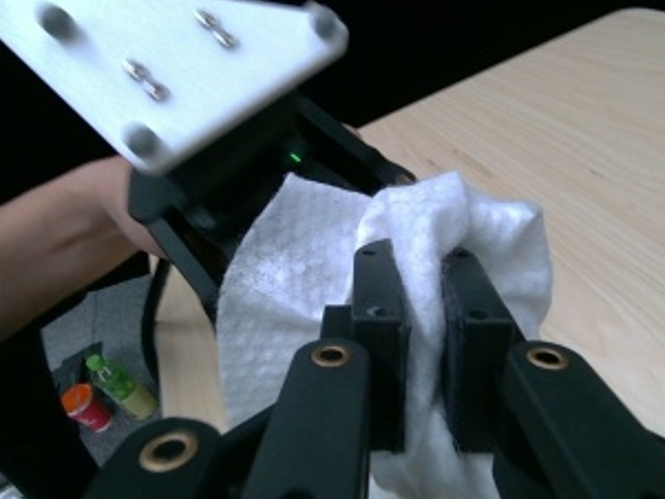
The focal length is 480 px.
Can you tell if the spot at pixel (321,25) is more than 230 mm away from the camera? Return a boolean.
False

I'd like the distance from the camera to the crumpled white wipe seen at (314,277). I need it in mm.
About 110 mm

Distance of the spot at pixel (82,425) from the lens in mm?
About 1212 mm

Let me check the distance from the crumpled white wipe seen at (314,277) to the spot at pixel (321,25). I need it in mm.
About 59 mm

Answer this for the image: the spot at pixel (188,162) closer to the camera than the spot at pixel (650,126)? Return a boolean.
True

